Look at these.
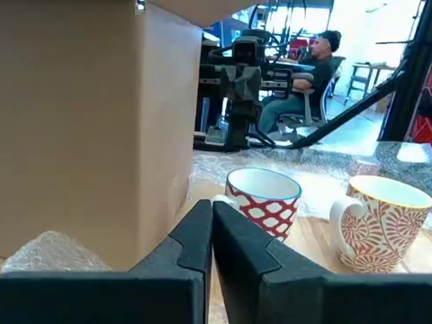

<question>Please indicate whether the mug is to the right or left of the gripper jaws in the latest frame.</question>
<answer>Right.</answer>
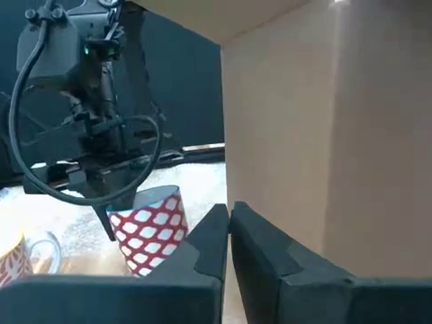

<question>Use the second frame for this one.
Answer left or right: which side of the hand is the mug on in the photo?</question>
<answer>Left.</answer>
